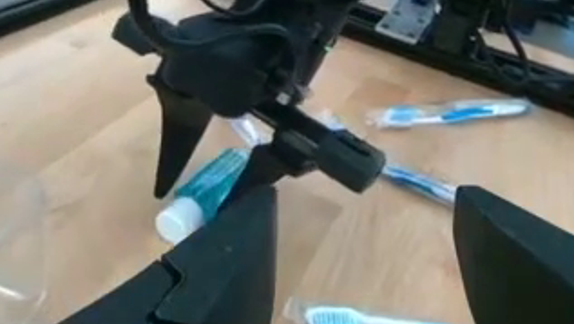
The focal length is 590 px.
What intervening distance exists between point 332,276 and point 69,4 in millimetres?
406

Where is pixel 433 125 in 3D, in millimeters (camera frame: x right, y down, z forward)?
(137, -34, 541)

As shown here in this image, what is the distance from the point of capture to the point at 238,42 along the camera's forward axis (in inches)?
11.40

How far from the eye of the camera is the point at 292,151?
1.079 ft

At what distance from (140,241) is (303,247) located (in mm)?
102

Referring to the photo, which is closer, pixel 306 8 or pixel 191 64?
pixel 191 64

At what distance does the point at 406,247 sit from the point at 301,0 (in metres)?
0.19

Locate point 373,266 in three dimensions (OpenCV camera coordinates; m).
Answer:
(0.056, 0.067, 0.385)

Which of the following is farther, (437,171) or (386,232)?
(437,171)

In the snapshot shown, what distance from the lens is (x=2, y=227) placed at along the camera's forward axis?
356mm

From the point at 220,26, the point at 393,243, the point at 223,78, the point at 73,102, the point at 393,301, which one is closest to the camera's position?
the point at 223,78

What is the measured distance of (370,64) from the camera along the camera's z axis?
61.9 centimetres

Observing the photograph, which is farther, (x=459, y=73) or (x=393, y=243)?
(x=459, y=73)

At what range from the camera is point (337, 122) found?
1.692 ft

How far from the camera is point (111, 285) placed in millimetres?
339

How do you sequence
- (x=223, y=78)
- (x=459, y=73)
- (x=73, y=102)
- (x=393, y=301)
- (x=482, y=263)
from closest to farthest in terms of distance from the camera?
(x=482, y=263), (x=223, y=78), (x=393, y=301), (x=73, y=102), (x=459, y=73)

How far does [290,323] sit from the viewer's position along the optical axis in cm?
33.9

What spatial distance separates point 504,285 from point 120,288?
0.173 ft

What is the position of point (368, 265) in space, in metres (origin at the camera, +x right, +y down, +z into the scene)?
(0.053, 0.066, 0.386)

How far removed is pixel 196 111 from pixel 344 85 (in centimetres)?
24.0

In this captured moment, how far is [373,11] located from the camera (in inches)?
27.46

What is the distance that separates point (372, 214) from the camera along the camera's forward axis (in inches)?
16.75

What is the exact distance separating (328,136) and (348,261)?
0.10 m
